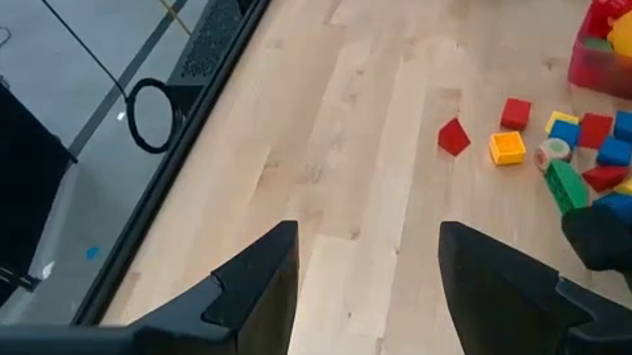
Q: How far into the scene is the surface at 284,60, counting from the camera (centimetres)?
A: About 67 cm
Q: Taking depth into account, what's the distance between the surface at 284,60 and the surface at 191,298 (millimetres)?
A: About 633 mm
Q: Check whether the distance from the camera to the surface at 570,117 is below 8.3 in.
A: No
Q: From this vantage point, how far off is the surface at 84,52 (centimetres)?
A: About 224 cm
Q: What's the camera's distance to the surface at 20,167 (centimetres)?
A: About 151 cm
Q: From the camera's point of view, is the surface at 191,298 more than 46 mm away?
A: Yes
